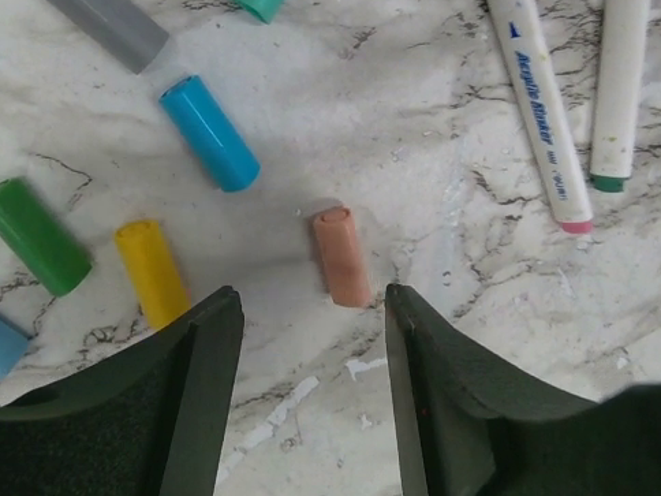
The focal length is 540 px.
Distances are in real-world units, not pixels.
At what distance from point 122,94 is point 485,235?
126 mm

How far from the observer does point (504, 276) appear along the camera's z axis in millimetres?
200

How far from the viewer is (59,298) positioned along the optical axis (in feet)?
0.492

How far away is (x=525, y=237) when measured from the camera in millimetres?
196

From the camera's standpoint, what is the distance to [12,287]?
145mm

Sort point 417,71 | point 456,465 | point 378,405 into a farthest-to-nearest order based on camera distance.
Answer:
1. point 378,405
2. point 417,71
3. point 456,465

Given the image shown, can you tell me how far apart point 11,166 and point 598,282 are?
210mm

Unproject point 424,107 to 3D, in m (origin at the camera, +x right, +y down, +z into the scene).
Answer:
(0.029, -0.043, 0.163)

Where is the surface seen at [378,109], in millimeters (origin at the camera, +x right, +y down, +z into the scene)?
(15, -41, 158)

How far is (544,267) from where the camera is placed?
0.204 meters

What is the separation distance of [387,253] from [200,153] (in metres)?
0.070

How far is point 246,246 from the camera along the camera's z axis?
0.162 m

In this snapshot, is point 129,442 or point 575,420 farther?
point 129,442

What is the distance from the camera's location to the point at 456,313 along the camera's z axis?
0.199 m

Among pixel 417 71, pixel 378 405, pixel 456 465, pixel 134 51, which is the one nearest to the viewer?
pixel 456 465

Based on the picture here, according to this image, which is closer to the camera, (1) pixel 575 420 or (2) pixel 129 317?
(1) pixel 575 420

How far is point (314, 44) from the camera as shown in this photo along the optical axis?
5.72 inches

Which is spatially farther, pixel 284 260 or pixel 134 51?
pixel 284 260

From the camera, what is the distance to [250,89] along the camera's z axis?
0.474 feet

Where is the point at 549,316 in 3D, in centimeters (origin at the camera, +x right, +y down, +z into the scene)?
(8.9, 2.8, 21.5)

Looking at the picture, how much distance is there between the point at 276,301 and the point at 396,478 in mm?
103

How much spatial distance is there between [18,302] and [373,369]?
0.381ft

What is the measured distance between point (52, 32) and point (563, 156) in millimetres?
152
